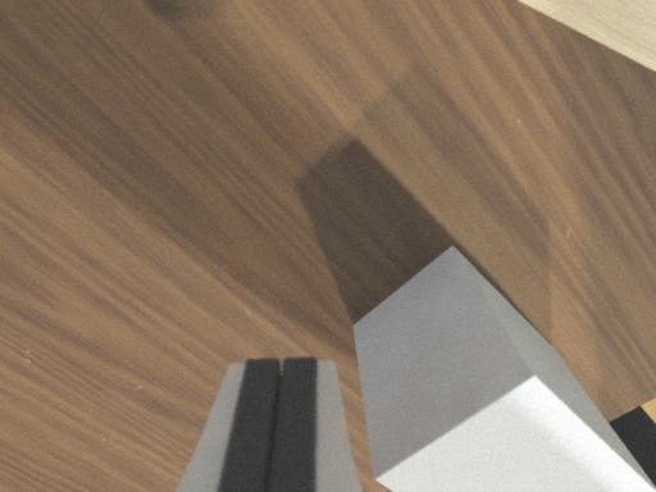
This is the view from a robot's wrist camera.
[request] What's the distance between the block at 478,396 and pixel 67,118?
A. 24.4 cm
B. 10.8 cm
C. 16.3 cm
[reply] C. 16.3 cm
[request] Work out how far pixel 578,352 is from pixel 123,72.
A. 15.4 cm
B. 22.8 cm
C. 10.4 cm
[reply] B. 22.8 cm
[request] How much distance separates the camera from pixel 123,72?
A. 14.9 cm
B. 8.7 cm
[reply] A. 14.9 cm
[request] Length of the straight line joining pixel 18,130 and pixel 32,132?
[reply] 0.5 cm
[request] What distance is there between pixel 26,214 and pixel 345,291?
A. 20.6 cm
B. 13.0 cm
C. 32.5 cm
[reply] B. 13.0 cm
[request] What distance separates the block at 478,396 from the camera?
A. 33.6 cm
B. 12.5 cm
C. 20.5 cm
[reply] B. 12.5 cm
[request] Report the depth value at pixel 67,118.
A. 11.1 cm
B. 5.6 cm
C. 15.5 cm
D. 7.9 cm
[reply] C. 15.5 cm
